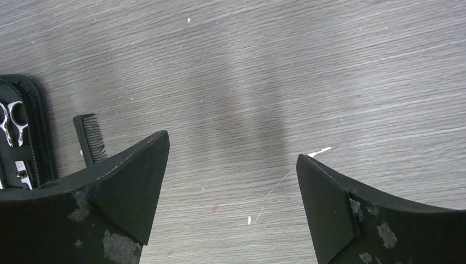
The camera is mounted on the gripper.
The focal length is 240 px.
Right now, the zip case at pixel [26, 162] is 23.5 cm from the gripper tips.
The gap from the gripper tips to the scissors is around 24.8 cm.
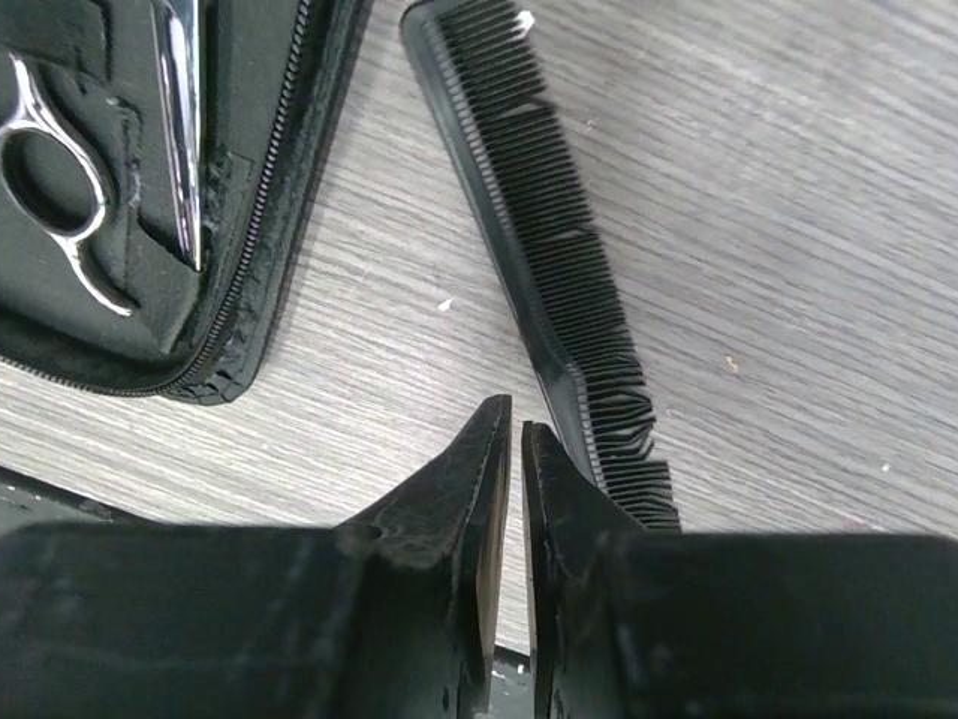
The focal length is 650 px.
Right now, the zip case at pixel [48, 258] is 11.9 cm from the gripper tips.
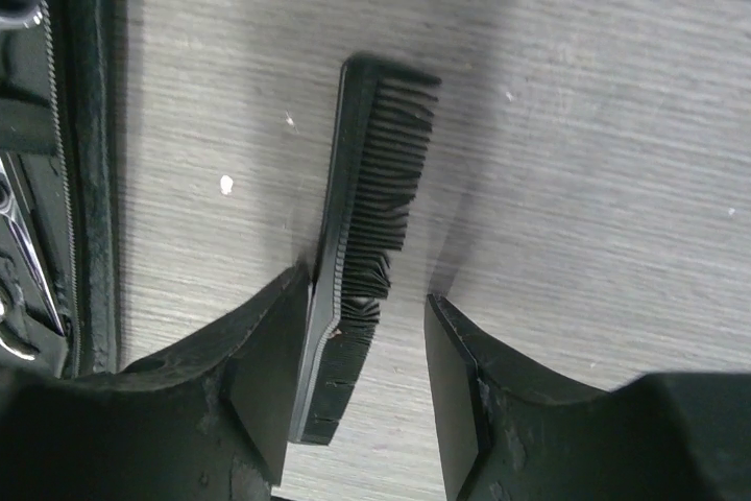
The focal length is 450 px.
Right now, the zip case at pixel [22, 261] is 11.7 cm from the gripper tips.
